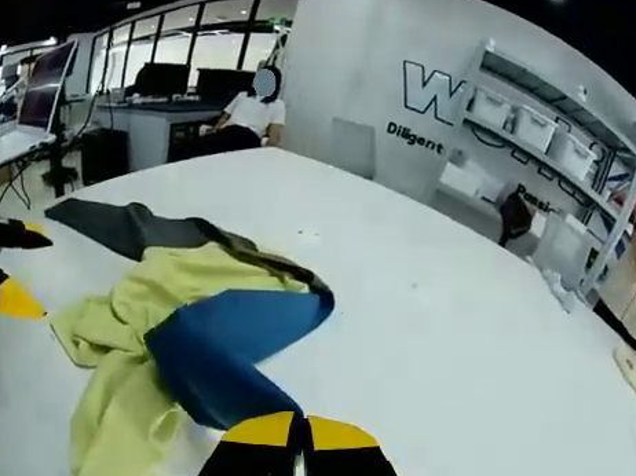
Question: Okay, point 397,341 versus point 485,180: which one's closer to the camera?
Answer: point 397,341

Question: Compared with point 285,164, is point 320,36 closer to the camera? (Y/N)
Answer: N

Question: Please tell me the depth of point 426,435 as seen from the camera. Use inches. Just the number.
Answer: 9.1

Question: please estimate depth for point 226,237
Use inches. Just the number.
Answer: 16.2

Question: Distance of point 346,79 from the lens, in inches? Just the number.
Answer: 92.4

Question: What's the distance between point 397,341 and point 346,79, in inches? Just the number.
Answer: 100.5

